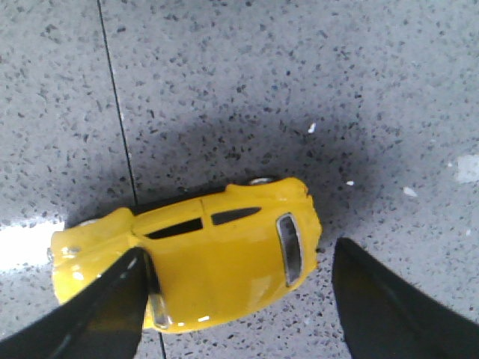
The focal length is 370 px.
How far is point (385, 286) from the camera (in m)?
0.085
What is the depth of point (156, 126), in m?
0.150
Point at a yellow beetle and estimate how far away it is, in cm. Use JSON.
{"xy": [232, 250], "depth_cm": 11.6}
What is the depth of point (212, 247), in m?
0.115
